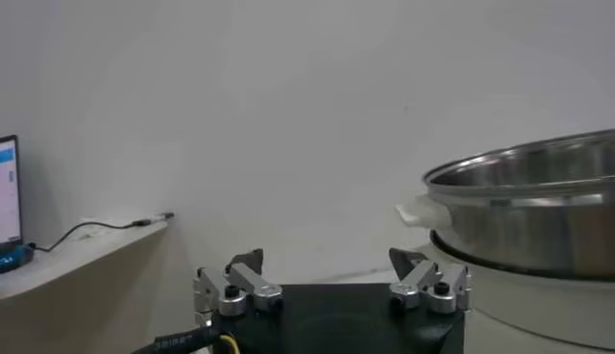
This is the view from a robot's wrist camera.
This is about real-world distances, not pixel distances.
1. Please give distance of the spot at <588, 98> from the spot at <63, 209>. Use a full sentence.
The 3D distance between the spot at <588, 98> and the spot at <63, 209> comes to 114.7 cm.
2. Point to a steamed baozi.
I can't tell, because I don't see any steamed baozi.
3. Say how far the spot at <117, 67> is from the spot at <207, 133>. Use a full sentence.
Measured in 3D, the distance from the spot at <117, 67> to the spot at <207, 133> is 24.3 cm.
4. farther from camera: the steamer seen at <538, 216> or the spot at <472, 228>? Use a full sentence.
Ranking the steamer seen at <538, 216> and the spot at <472, 228> by depth, the farther comes out as the spot at <472, 228>.
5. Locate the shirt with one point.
This photo doesn't show any shirt.
